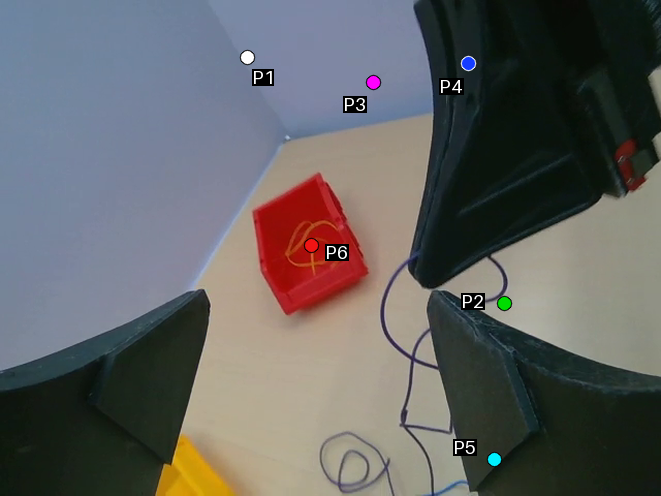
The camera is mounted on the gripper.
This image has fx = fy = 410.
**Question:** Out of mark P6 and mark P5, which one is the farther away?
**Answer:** Mark P6

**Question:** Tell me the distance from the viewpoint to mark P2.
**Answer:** 425 mm

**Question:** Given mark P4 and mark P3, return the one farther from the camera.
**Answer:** Mark P3

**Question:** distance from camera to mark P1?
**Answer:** 785 mm

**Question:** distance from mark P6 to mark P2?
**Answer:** 293 mm

